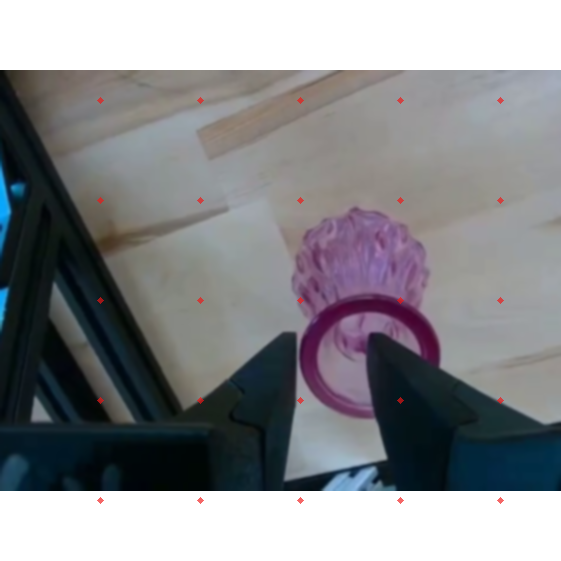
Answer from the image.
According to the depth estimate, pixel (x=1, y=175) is 0.186 m from the camera.
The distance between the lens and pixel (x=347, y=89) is 0.179 m.
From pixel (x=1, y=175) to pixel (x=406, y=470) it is 0.211 m.
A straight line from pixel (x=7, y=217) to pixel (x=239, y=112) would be 0.119 m long.
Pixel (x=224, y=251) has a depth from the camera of 0.216 m.
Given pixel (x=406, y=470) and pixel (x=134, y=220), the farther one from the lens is pixel (x=134, y=220).
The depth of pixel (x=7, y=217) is 0.181 m.
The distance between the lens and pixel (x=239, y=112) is 0.191 m.
